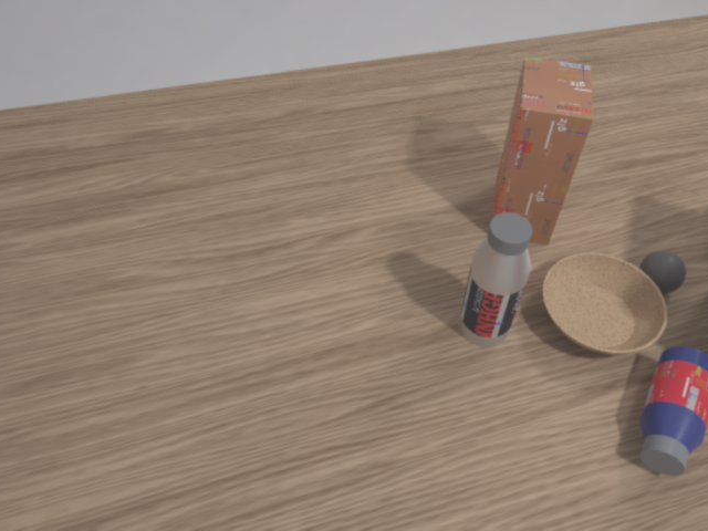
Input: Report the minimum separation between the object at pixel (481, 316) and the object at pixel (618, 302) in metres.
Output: 0.025
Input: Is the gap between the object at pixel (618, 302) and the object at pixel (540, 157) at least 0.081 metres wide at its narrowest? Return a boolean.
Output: false
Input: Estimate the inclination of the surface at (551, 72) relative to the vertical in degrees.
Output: 90
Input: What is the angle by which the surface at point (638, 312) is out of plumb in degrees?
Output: 46
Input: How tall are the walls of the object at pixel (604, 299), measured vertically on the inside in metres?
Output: 0.023
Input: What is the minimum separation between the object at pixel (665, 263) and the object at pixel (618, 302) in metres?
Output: 0.006
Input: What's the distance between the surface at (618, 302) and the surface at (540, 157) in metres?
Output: 0.150
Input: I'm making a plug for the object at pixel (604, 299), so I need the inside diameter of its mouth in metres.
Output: 0.100
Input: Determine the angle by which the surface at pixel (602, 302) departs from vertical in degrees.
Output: 90
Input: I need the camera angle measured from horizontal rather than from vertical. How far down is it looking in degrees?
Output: 51
